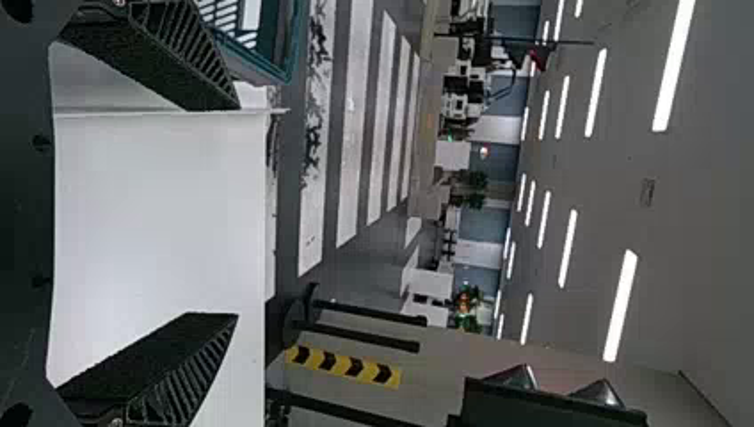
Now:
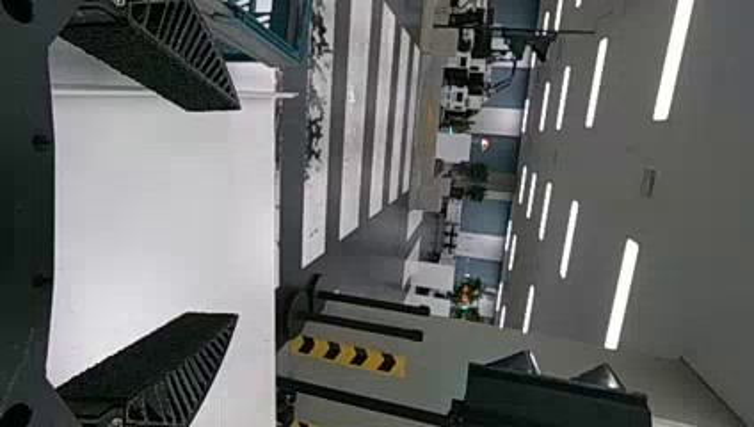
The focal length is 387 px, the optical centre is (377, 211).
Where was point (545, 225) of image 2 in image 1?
[543, 233]
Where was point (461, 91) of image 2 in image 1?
[461, 99]
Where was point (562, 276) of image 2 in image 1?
[561, 285]
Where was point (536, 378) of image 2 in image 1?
[533, 393]
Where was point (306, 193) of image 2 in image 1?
[304, 200]
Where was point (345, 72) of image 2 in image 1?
[345, 78]
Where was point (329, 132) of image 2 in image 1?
[328, 140]
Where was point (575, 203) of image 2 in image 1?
[573, 212]
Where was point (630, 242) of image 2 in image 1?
[629, 254]
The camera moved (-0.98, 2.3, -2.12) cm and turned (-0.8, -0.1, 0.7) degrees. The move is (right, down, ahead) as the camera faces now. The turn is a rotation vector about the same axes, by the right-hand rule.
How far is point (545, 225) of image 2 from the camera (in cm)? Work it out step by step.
Same point in image 1: (543, 233)
Lens distortion: small
Corrected for the turn = (543, 233) rotated by (0.8, 0.1, -0.7) degrees = (544, 226)
Shift in x = 544 - 545 = -1 px, too small to triangulate
Depth by eye ≈ 818.5 cm
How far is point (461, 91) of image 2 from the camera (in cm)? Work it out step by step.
Same point in image 1: (461, 99)
Lens distortion: small
Corrected for the turn = (461, 99) rotated by (0.8, 0.1, -0.7) degrees = (461, 92)
Shift in y = 92 - 91 = 1 px, too small to triangulate
Depth by eye ≈ 874.4 cm
